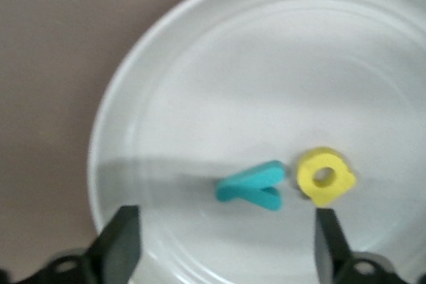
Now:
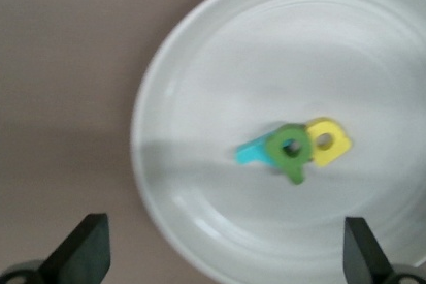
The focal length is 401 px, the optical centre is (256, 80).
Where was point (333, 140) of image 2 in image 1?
[335, 176]
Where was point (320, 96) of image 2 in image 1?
[318, 121]
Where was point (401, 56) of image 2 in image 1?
[417, 73]
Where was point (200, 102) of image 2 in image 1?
[173, 130]
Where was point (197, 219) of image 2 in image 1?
[172, 268]
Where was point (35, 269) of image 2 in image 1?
on the gripper
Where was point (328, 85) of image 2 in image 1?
[328, 108]
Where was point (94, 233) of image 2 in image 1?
on the gripper
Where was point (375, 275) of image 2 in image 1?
on the gripper
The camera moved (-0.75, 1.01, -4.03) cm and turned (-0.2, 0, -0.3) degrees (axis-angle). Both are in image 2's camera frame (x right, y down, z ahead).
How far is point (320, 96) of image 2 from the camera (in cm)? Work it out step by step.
In image 1: (318, 121)
Lens distortion: small
Corrected for the turn = (318, 121) rotated by (0.2, 0, 0.3) degrees = (318, 120)
Disparity in y = 120 - 96 = 24 px
Pixels from centre = 120 - 80 = 40 px
Depth = (focal length * move down - pixels from centre * move ahead) / disparity = (401 * 1.01 - 40 * (-4.03)) / 24 = (405.01 - (-161.2)) / 24 = 566.21 / 24 = 23.6 cm
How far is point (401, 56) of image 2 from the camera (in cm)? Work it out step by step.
In image 1: (417, 73)
Lens distortion: small
Corrected for the turn = (417, 73) rotated by (0.2, 0, 0.3) degrees = (417, 72)
Disparity in x = 417 - 401 = 16 px
Pixels from centre = 417 - 256 = 161 px
Depth = (focal length * move right - pixels from centre * move ahead) / disparity = (401 * (-0.75) - 161 * (-4.03)) / 16 = (-300.75 - (-648.83)) / 16 = 348.08 / 16 = 21.8 cm
